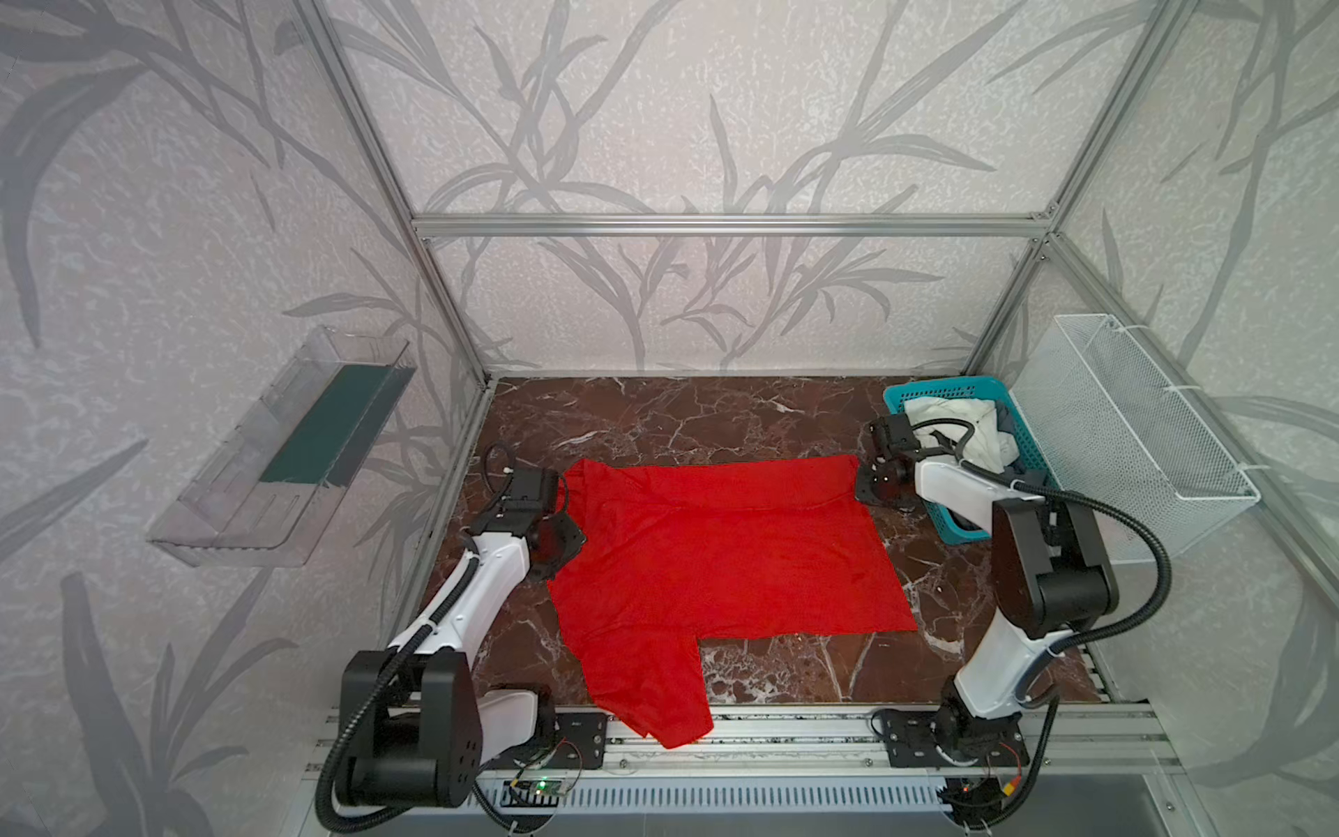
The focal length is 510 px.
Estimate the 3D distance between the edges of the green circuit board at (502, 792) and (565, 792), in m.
0.090
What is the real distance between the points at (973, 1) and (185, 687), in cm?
132.9
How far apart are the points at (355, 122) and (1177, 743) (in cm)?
155.4
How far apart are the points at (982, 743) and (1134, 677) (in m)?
0.332
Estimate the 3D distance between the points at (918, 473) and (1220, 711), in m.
0.499
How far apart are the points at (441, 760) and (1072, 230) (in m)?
1.215
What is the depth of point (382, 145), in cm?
86.1
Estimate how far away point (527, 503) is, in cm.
68.8
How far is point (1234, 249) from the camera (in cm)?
66.6
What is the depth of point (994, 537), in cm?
53.4
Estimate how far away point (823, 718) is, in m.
0.783
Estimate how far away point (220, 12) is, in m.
0.611
